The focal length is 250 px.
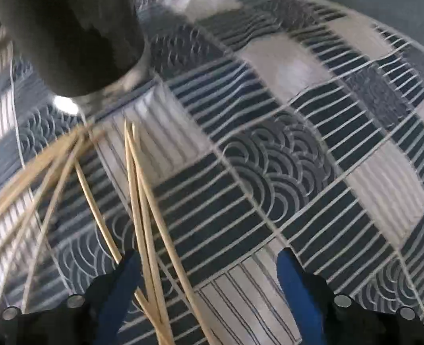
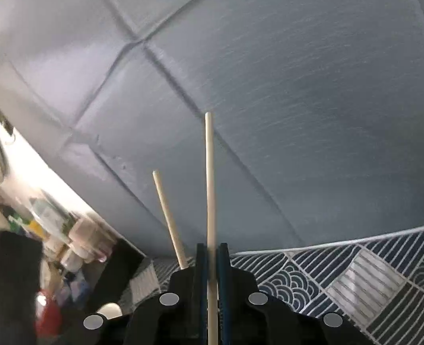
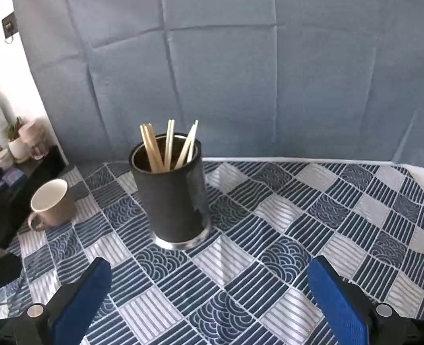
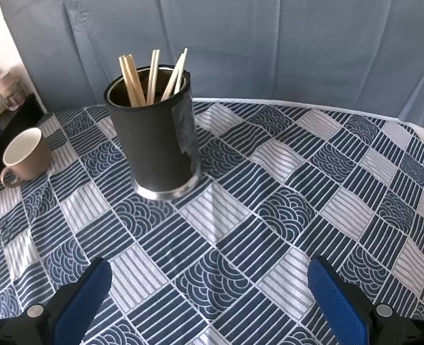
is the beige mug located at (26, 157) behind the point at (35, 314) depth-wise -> Yes
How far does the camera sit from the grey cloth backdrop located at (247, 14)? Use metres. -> 0.356 m
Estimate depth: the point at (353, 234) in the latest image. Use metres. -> 0.310 m
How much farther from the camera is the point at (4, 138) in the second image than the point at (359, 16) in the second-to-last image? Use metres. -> 0.099 m
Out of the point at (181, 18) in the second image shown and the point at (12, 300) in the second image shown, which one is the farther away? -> The point at (181, 18) in the second image shown
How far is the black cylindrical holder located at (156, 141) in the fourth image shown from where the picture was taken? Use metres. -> 0.282 m
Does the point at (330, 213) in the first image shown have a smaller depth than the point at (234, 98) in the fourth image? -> Yes
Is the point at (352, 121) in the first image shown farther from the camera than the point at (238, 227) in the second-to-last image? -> No
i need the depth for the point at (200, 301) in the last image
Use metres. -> 0.266 m
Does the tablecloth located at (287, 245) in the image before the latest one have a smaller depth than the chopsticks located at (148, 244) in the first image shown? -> No
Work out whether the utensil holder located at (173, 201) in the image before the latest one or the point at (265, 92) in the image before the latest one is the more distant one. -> The point at (265, 92) in the image before the latest one
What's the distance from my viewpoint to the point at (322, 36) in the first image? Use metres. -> 0.230 m
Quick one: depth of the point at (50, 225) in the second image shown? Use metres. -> 0.546 m
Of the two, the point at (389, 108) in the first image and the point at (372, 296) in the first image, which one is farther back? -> The point at (389, 108) in the first image
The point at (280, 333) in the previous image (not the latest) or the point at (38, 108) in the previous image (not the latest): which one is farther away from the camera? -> The point at (38, 108) in the previous image (not the latest)
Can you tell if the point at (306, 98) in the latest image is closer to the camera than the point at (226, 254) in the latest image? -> No
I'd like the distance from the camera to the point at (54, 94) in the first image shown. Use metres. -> 0.188 m
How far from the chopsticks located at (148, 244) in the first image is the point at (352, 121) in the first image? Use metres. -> 0.194 m
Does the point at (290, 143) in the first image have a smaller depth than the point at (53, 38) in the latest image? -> Yes
